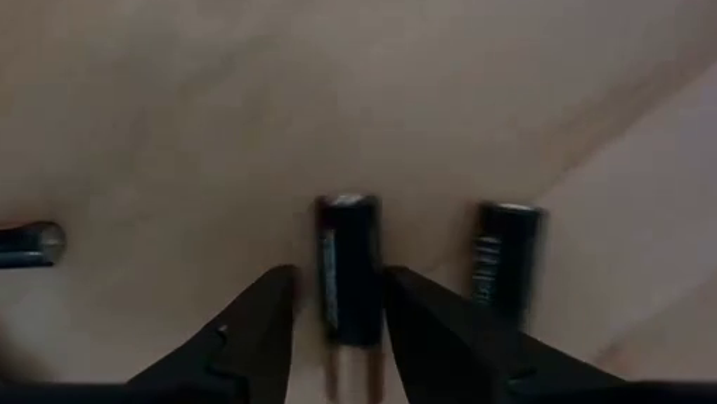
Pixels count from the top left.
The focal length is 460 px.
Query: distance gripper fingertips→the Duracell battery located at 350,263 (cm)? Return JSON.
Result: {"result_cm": 1.0}
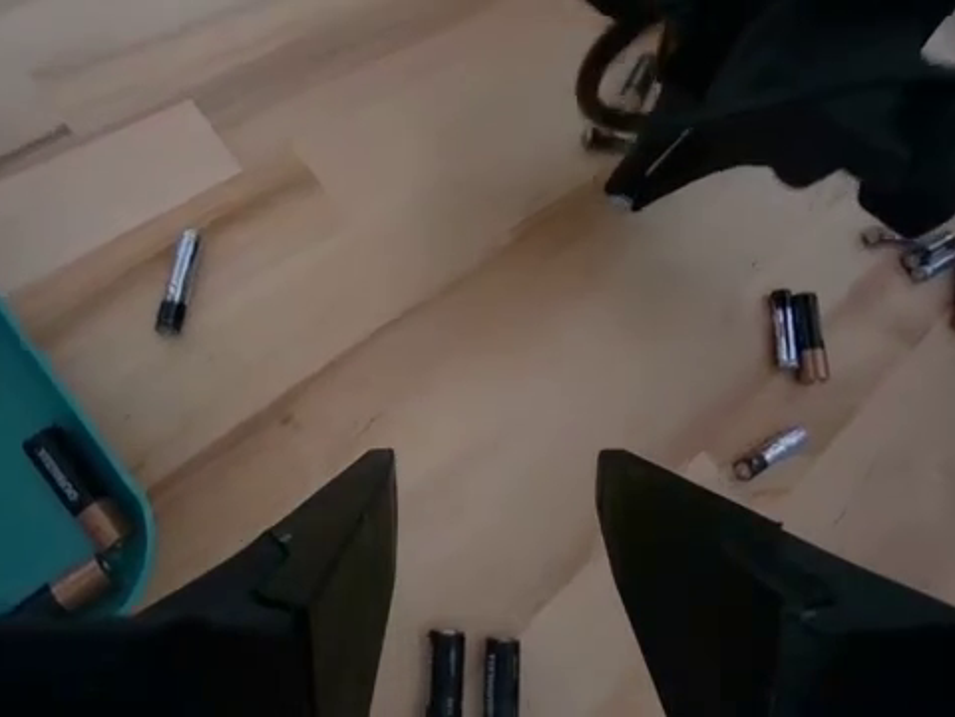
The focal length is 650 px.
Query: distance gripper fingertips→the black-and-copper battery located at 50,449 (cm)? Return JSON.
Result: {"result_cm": 18.5}
